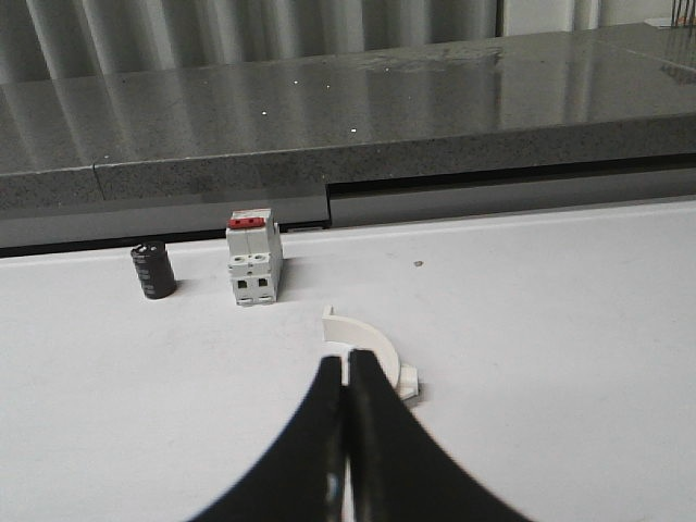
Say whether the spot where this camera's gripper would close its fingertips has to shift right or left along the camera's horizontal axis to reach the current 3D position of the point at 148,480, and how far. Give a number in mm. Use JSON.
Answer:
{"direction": "left", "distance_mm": 118}

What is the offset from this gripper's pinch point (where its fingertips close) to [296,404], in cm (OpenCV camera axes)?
(-3.5, 7.2, 24.3)

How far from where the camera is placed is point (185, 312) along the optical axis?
466 mm

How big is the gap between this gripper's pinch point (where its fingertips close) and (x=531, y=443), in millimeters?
237

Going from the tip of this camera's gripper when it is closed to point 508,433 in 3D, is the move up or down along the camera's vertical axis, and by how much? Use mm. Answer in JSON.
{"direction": "down", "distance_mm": 78}

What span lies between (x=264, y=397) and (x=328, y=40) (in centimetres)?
88.3

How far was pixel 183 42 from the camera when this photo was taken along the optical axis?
1.071m

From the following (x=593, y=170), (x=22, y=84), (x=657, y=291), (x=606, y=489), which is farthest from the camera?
(x=22, y=84)

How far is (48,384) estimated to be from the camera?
399mm

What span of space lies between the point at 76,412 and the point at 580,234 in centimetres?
45.7

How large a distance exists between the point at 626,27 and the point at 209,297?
3.022 ft

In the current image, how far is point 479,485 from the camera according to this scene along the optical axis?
0.219 feet

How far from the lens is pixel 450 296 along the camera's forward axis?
452 millimetres

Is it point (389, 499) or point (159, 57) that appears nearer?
point (389, 499)

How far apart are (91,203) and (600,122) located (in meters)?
0.521

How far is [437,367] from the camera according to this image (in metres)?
0.377

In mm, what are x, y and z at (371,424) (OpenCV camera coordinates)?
(4, 28, 84)

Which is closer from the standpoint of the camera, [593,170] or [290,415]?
[290,415]

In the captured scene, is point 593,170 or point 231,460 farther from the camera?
point 593,170

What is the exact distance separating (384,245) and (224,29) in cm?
71.9

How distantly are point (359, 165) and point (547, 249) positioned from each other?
197 mm

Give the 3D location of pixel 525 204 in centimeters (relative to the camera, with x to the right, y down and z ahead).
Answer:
(19.4, -4.6, 57.4)

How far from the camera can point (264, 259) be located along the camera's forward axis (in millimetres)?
455

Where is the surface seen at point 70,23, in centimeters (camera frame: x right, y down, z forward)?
(-54.3, -44.5, 106.9)

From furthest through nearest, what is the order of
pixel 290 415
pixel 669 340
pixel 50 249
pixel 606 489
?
pixel 50 249
pixel 669 340
pixel 290 415
pixel 606 489

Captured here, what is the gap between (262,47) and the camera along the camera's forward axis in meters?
1.101

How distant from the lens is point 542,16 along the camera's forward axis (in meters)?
1.020
